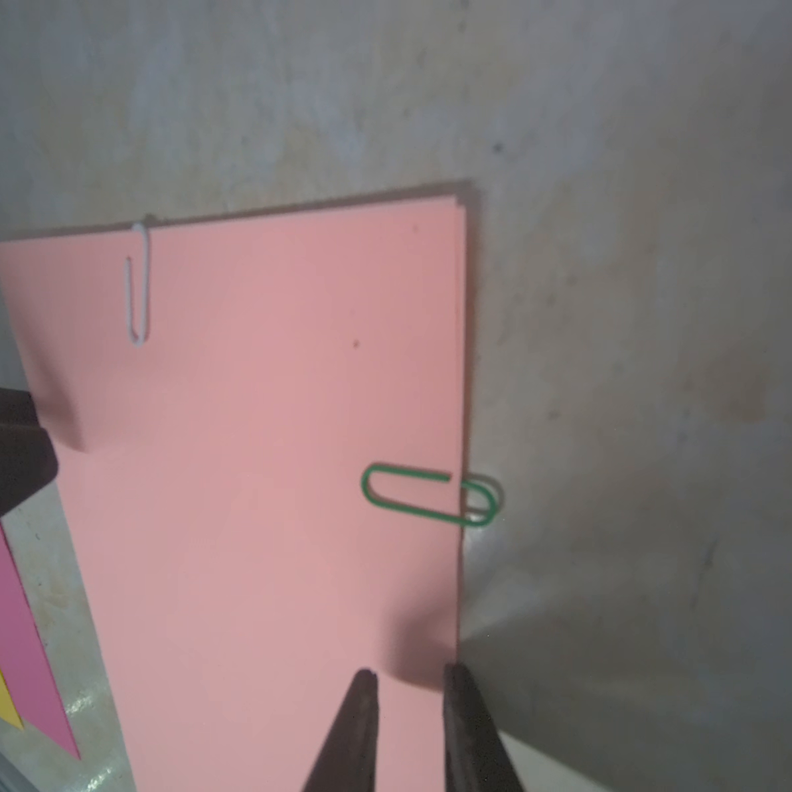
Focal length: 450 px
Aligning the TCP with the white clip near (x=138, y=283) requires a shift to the left.
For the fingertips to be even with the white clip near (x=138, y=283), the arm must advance 4.4 cm.
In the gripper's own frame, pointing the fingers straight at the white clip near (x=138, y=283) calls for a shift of 6.5 cm to the left and 6.9 cm up.
